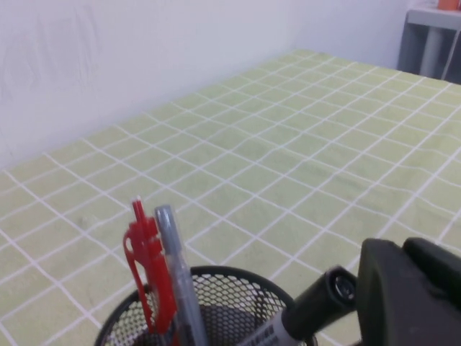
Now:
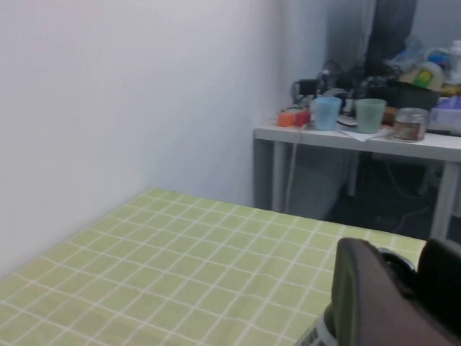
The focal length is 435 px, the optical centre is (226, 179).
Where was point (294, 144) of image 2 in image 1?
[457, 32]
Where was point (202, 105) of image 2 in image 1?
out of view
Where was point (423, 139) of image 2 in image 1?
out of view
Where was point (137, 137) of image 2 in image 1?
out of view
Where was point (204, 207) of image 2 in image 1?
[362, 70]
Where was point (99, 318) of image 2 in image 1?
[259, 148]
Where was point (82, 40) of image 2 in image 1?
out of view
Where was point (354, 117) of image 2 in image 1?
out of view
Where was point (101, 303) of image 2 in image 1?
[260, 136]
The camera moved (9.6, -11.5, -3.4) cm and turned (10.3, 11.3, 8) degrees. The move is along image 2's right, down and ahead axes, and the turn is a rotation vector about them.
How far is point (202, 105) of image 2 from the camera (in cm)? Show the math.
Same point in image 1: out of view, so can't triangulate
Estimated depth ≈ 101.7 cm
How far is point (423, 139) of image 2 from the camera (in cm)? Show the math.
Same point in image 1: out of view, so can't triangulate
Estimated depth ≈ 110.3 cm
